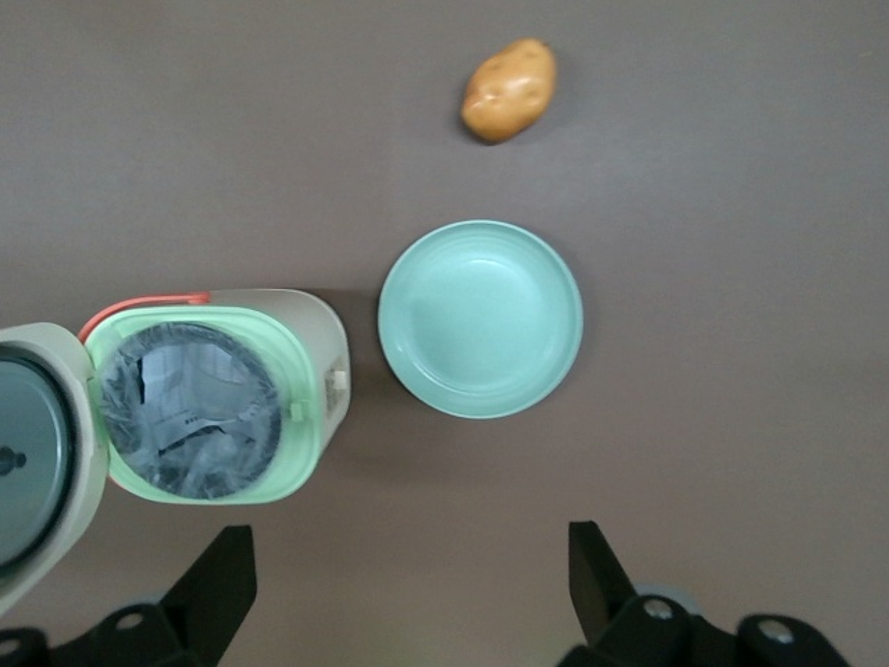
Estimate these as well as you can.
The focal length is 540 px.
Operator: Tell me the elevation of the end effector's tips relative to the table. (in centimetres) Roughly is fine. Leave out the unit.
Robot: 40
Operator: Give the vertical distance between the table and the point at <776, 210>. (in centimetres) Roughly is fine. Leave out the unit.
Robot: 0
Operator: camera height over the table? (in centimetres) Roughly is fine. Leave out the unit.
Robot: 54
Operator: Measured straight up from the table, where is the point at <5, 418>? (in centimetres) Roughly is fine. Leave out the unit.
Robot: 24
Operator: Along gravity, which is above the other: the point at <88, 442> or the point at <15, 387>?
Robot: point at <15, 387>
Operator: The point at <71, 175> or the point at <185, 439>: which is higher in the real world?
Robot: point at <185, 439>
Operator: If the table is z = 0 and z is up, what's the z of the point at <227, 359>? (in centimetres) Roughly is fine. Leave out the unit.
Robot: 18
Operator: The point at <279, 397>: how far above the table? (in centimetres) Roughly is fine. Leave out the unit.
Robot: 18
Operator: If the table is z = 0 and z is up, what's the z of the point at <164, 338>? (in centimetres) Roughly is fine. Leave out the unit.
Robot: 18
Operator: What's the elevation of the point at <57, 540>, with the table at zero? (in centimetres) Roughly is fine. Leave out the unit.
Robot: 23
